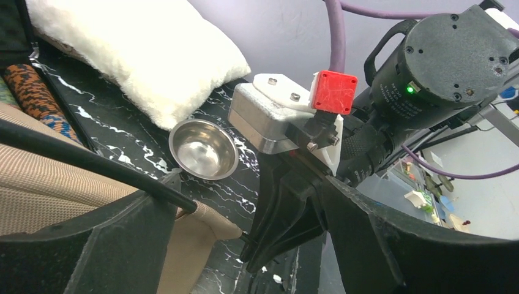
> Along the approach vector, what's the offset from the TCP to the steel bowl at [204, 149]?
Counting only the direction the gripper points, the steel bowl at [204, 149] is ahead of the jaw tips by 25.5 cm.
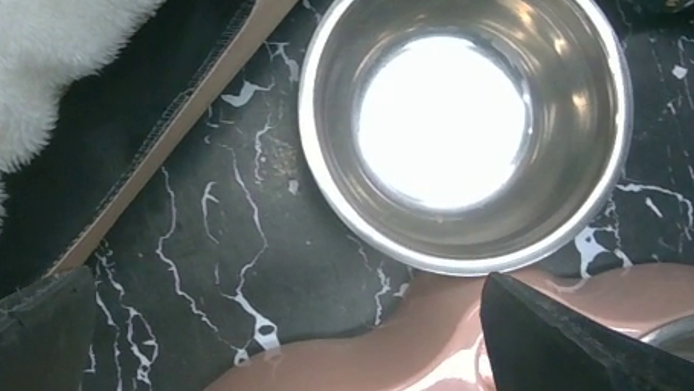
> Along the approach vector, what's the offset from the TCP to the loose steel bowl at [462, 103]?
Counting only the direction the gripper points, the loose steel bowl at [462, 103] is ahead of the jaw tips by 15.0 cm.
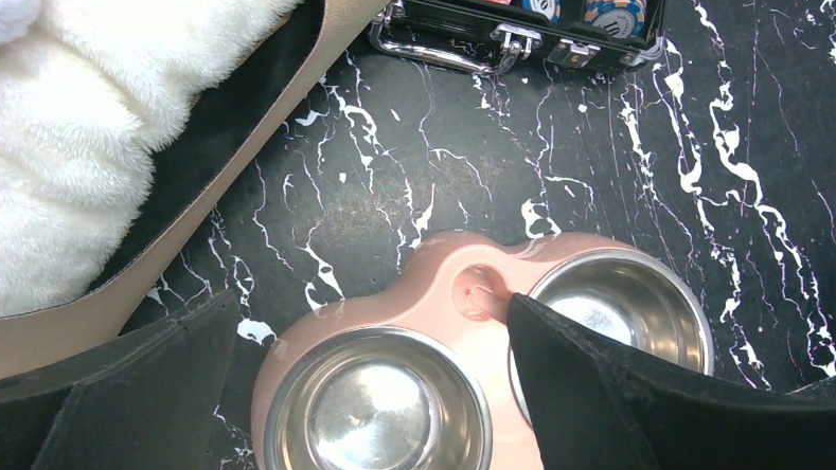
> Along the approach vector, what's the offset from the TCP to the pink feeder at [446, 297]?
Counting only the direction the gripper points, the pink feeder at [446, 297] is ahead of the jaw tips by 7.1 cm.
